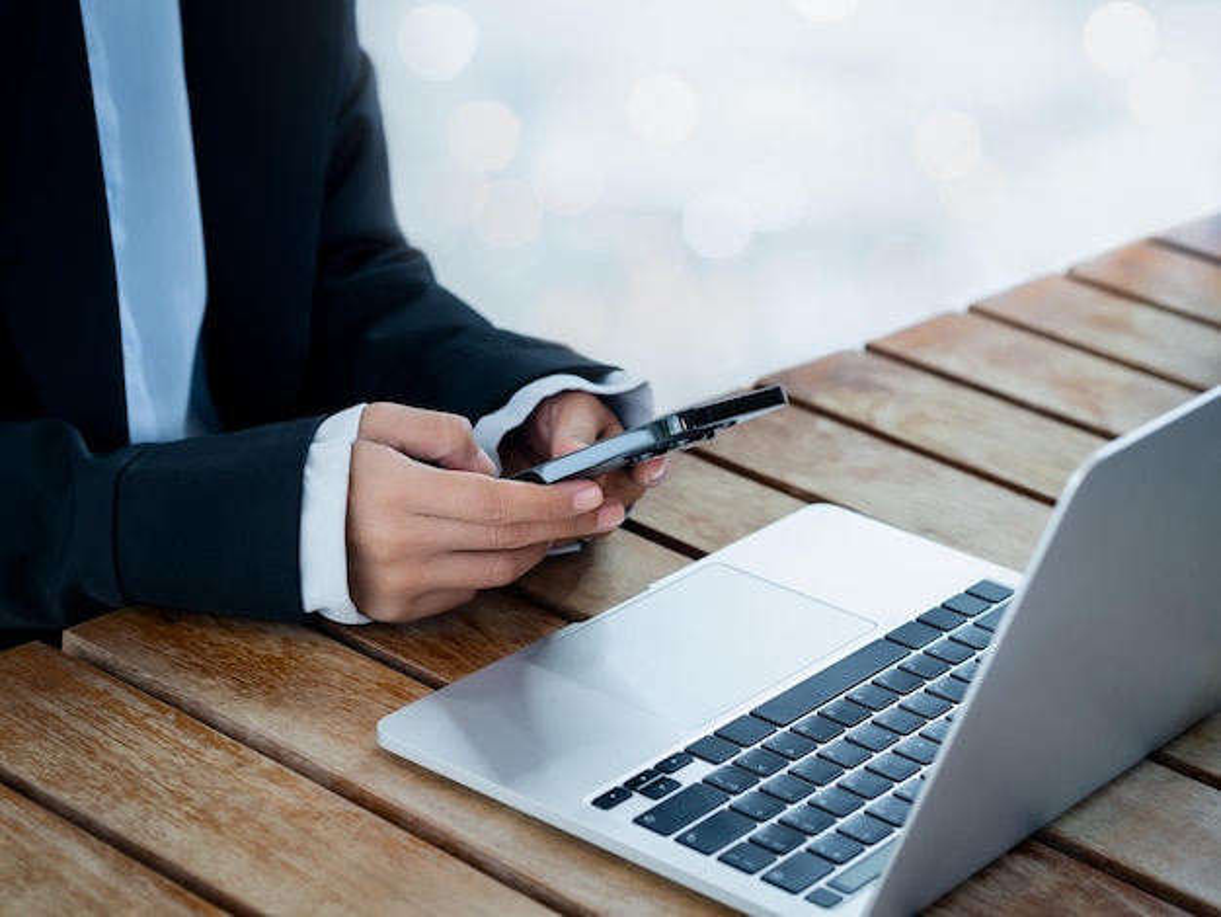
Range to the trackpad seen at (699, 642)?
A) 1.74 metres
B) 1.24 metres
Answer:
B
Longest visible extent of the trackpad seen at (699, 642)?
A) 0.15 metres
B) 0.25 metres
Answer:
A
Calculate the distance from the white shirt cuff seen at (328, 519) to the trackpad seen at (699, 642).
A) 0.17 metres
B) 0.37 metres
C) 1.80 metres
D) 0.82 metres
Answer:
A
